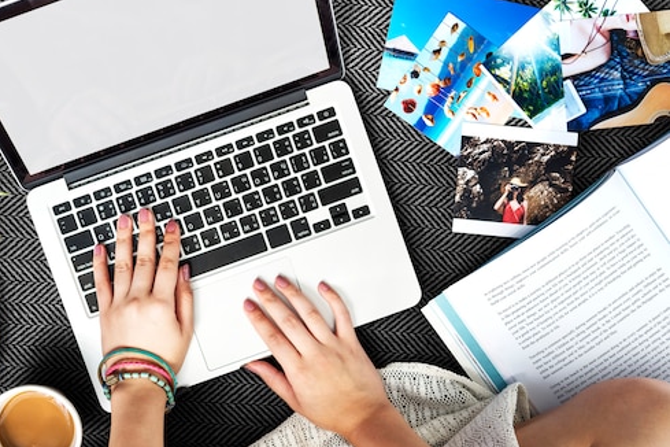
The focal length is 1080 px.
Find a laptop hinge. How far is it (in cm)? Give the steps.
Location: (188, 139)
Edges: (67, 180), (306, 95)
Apparent size = sqrt((306 - 67)^2 + (180 - 95)^2) = 254 px
True size: about 22.7 cm
Distance = focal length * true size / apparent size = 1080 * 22.7 / 254 = 96.5 cm
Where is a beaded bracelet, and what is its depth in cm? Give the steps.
Location: (136, 354)
Edges: (104, 355), (171, 368)
Apparent size = sqrt((171 - 104)^2 + (368 - 355)^2) = 68 px
True size: about 6.1 cm
Distance = focal length * true size / apparent size = 1080 * 6.1 / 68 = 96.9 cm
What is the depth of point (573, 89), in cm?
101.3
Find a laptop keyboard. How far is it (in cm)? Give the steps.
Location: (226, 196)
Edges: (62, 237), (355, 169)
Apparent size = sqrt((355 - 62)^2 + (237 - 169)^2) = 301 px
True size: about 27.0 cm
Distance = focal length * true size / apparent size = 1080 * 27.0 / 301 = 96.9 cm
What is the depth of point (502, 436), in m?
0.935
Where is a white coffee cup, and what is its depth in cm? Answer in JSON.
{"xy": [32, 436], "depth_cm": 97.2}
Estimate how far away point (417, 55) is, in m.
1.021
